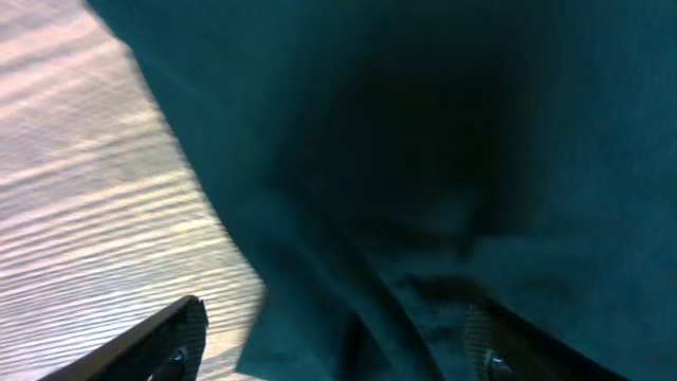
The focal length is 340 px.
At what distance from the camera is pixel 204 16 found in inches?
4.07

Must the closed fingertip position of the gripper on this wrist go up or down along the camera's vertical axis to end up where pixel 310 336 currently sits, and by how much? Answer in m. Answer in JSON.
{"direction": "down", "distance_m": 0.027}

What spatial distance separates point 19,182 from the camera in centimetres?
13.5

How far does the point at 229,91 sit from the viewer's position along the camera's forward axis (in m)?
0.111

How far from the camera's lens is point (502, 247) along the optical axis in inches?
4.77

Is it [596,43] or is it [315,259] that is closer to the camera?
[596,43]

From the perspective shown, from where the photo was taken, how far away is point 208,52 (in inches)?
4.22

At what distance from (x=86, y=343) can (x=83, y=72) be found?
0.129m

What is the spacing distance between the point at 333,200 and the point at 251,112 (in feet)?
0.134

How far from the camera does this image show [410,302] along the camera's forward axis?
13.3cm

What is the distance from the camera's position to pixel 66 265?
148mm

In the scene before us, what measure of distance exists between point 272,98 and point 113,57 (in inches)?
2.15

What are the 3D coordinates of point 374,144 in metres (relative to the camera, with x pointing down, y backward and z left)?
(-0.015, -0.112, -0.013)

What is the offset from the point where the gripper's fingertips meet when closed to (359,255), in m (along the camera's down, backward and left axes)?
(-0.010, -0.035, -0.009)

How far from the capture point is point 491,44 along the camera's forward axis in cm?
9.7

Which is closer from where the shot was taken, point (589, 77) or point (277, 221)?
point (589, 77)

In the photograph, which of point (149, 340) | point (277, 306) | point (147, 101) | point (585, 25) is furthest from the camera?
point (277, 306)

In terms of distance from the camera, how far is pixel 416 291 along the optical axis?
13.1 cm

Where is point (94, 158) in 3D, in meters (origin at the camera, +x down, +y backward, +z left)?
(-0.011, -0.127, 0.090)

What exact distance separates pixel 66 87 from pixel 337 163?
0.098 meters

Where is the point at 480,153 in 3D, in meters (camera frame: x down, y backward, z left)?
(-0.011, -0.109, -0.047)

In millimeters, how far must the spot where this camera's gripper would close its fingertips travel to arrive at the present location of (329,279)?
40

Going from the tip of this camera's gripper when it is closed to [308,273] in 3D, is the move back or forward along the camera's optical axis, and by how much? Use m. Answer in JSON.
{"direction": "forward", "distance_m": 0.039}

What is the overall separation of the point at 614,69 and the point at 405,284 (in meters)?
0.093

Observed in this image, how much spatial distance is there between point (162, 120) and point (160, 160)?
1.5cm

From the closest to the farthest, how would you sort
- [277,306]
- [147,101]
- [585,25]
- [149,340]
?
1. [149,340]
2. [585,25]
3. [147,101]
4. [277,306]
